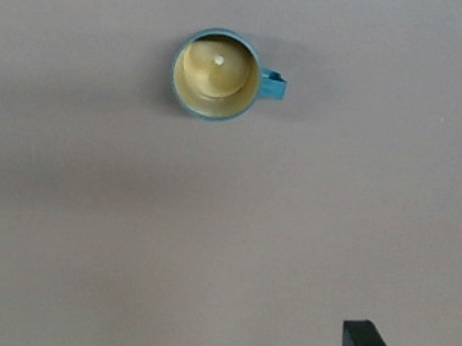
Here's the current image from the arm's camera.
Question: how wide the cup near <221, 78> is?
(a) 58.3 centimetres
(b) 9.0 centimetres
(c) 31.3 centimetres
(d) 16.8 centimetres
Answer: b

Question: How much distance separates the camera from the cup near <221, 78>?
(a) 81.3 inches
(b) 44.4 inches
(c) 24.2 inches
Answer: c

